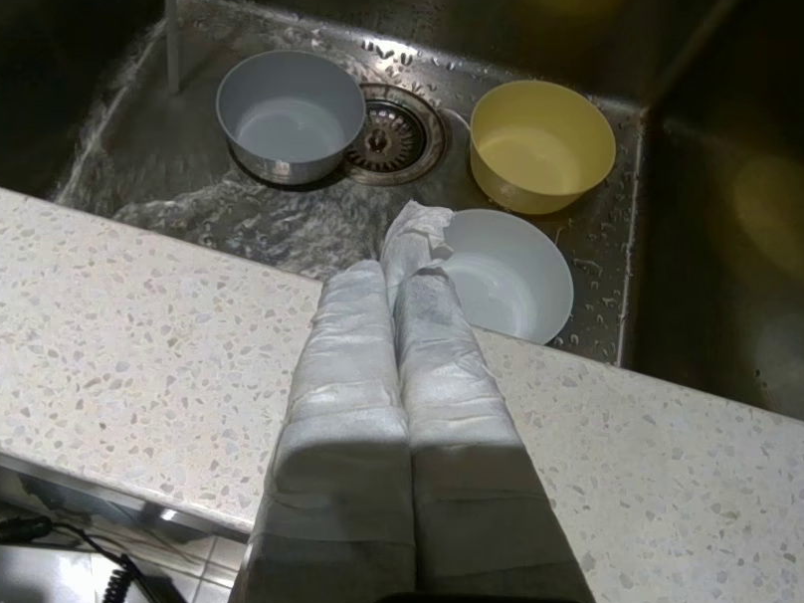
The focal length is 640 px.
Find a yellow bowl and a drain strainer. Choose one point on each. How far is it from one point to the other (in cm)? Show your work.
Yellow bowl: at (544, 143), depth: about 55.0 cm
Drain strainer: at (394, 153), depth: about 55.1 cm
Difference in the image plane: about 13.0 cm
Depth difference = 55.1 - 55.0 = 0.1 cm
Straight-line distance = sqrt(difference in the image plane^2 + depth difference^2) = sqrt(13.0^2 + 0.1^2) = 13.0 cm
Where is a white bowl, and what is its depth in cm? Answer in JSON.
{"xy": [504, 265], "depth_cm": 49.6}
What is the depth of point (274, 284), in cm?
24.7
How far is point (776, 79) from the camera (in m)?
0.390
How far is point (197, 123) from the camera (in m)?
0.553
